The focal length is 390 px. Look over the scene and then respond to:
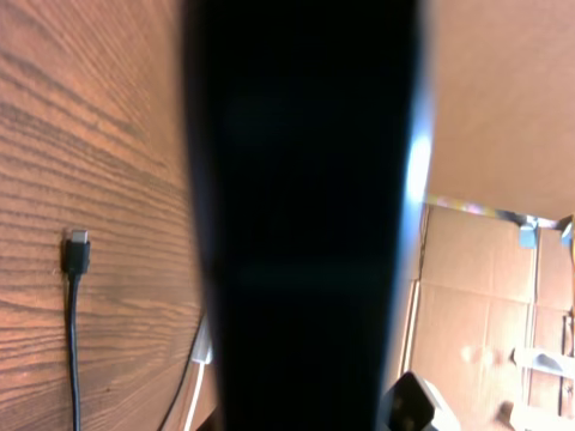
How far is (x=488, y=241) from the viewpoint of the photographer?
1.052 meters

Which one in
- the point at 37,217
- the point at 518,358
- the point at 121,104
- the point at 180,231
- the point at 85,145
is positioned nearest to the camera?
the point at 37,217

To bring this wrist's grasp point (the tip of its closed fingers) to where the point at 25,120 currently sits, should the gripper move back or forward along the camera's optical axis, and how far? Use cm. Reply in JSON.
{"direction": "forward", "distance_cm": 8.6}

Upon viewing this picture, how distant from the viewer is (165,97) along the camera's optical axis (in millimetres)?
323

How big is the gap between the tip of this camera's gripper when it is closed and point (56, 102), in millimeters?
182

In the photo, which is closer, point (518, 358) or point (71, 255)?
point (71, 255)

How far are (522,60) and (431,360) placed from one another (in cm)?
76.0

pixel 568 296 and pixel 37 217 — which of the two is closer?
pixel 37 217

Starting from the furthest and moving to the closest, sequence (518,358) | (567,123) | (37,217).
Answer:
(518,358), (567,123), (37,217)

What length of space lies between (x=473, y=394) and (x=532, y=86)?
773 millimetres

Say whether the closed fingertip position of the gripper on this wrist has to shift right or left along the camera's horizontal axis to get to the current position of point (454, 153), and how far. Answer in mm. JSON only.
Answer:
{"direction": "right", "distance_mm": 338}

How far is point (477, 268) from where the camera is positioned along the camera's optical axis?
3.399ft

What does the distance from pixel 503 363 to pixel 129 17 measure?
1102 millimetres

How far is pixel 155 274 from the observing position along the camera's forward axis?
376 mm

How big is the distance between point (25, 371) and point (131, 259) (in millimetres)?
115

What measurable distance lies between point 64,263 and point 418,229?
3.186 feet

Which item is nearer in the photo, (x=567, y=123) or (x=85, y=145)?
(x=85, y=145)

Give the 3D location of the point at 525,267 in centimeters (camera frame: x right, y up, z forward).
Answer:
(64.9, -14.2, 102.9)

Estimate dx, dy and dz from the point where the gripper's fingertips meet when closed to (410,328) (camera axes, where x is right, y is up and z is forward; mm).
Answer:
(319, -263, 911)

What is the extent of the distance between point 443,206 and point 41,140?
1048 mm

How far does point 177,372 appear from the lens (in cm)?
7.6

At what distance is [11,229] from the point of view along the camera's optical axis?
18.6cm

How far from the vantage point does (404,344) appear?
3.270 feet

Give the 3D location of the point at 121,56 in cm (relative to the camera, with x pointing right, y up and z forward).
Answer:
(-10.4, 9.9, 24.7)

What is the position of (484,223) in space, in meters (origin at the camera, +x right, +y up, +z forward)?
(0.552, -0.022, 1.064)

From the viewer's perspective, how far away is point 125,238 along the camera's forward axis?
11.82 inches

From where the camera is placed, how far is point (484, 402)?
0.952 meters
